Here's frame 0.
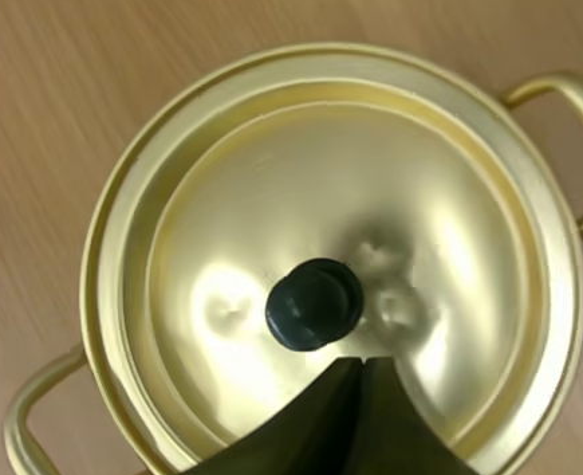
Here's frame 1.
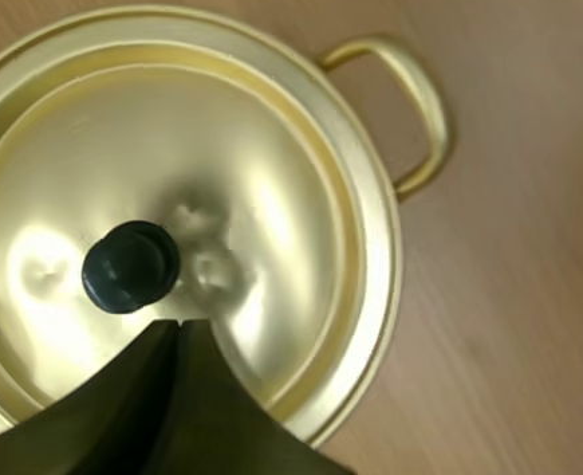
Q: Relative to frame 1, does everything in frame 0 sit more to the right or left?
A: right
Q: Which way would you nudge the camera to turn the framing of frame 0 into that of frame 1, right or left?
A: right
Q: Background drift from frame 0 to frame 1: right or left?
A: left
